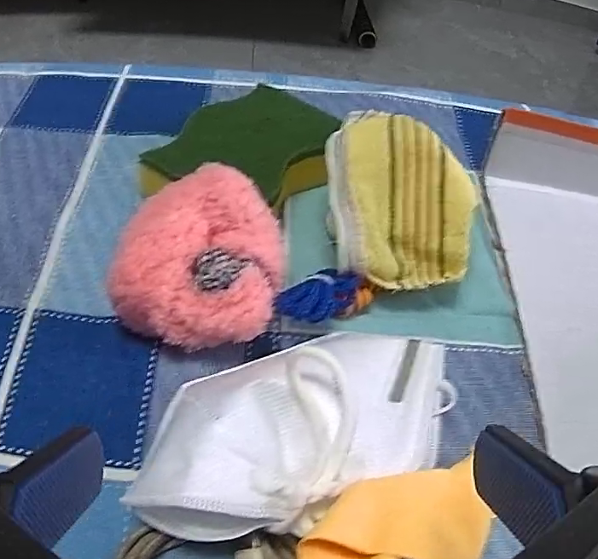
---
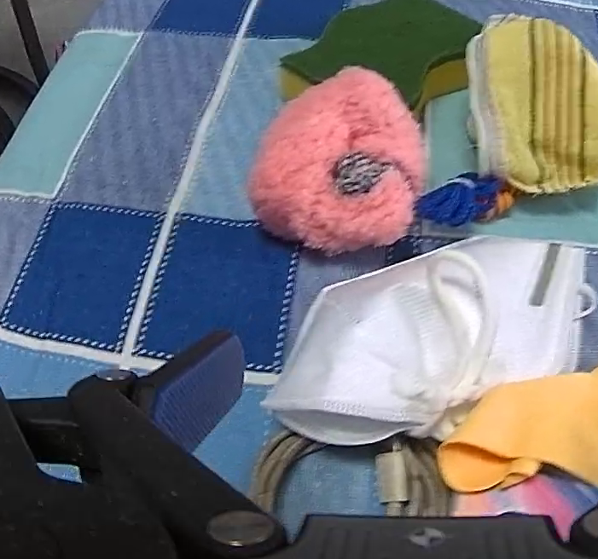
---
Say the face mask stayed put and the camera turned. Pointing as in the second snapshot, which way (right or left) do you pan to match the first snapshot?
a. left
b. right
b
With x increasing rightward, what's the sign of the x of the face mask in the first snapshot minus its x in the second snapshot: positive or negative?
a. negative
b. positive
a
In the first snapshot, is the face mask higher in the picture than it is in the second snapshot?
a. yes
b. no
b
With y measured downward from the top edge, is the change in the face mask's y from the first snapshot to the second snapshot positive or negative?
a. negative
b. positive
a
